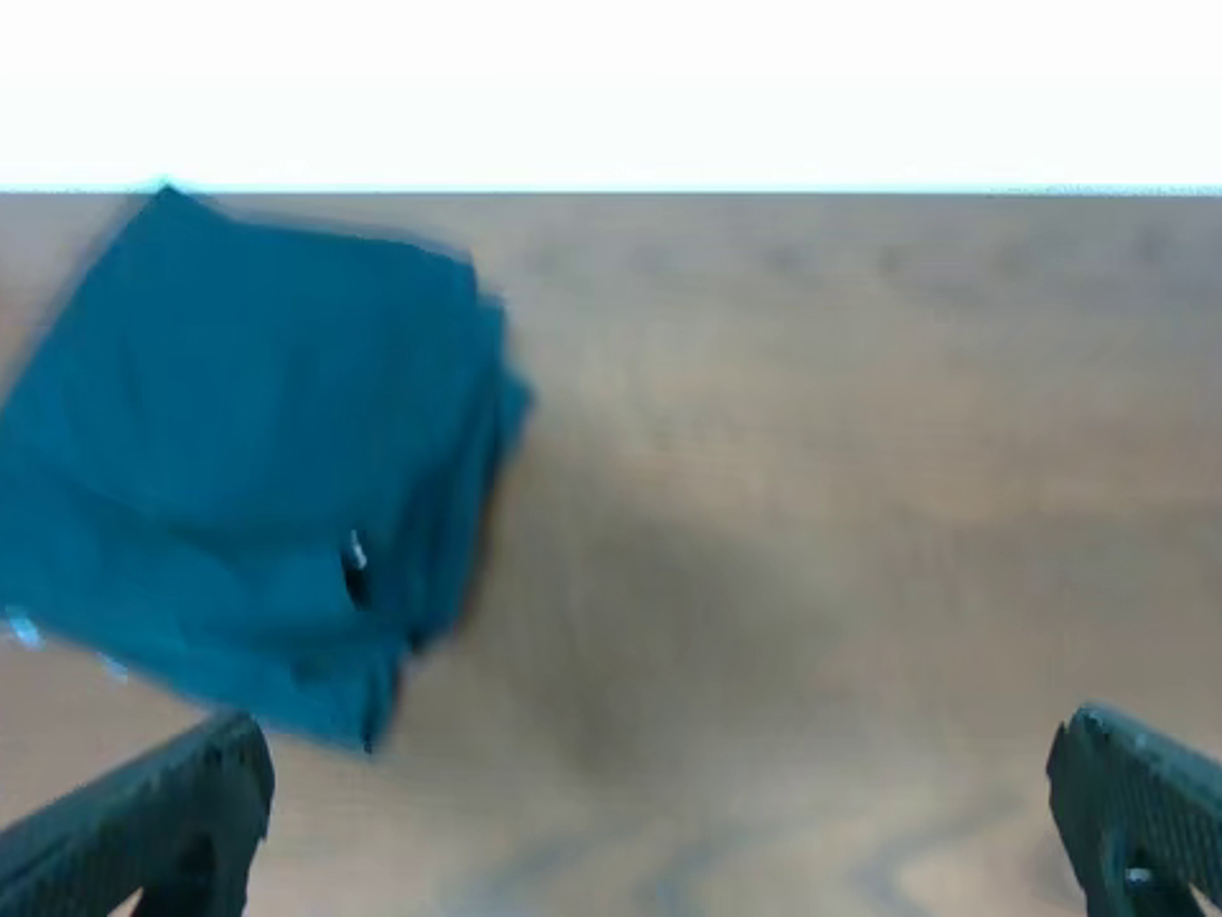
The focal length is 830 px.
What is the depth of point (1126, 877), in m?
0.083
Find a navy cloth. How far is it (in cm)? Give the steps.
Pixel: (245, 444)
Endpoints: (15, 384), (478, 526)
Apparent size = √((478 − 15)² + (526 − 384)²) = 484 px
Physical size ≈ 25.8 cm
Depth = focal length × physical size ÷ apparent size = 830 × 25.8 ÷ 484 = 44.2 cm
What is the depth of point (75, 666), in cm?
47.0
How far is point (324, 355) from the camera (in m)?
0.473
